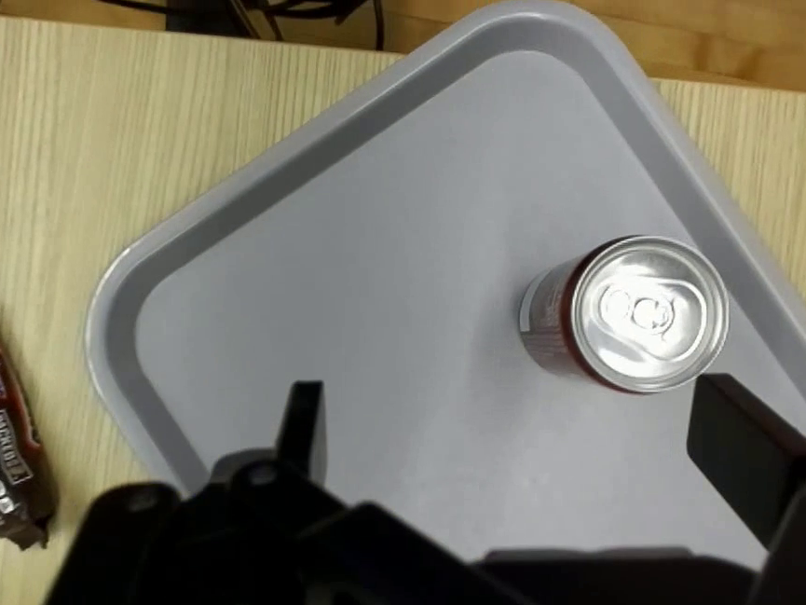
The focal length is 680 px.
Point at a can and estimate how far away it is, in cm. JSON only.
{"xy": [624, 312], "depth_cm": 23.7}
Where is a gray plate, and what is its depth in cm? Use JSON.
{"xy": [339, 272], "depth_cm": 34.7}
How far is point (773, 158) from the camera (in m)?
0.347
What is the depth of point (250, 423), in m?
0.344
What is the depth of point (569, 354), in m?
0.246
